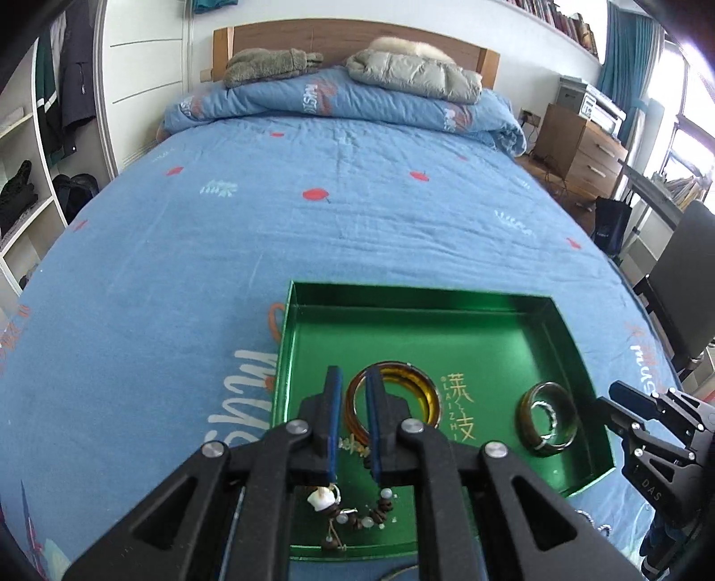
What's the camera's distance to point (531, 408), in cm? Maybe 20.5 centimetres.
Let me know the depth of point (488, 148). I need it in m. Close to 0.916 metres.
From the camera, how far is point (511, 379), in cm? The depth is 22.9 centimetres.
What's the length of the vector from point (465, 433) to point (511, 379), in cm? approx 7.9 centimetres
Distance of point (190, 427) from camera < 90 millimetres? Nope.
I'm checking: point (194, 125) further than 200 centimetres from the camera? Nope.
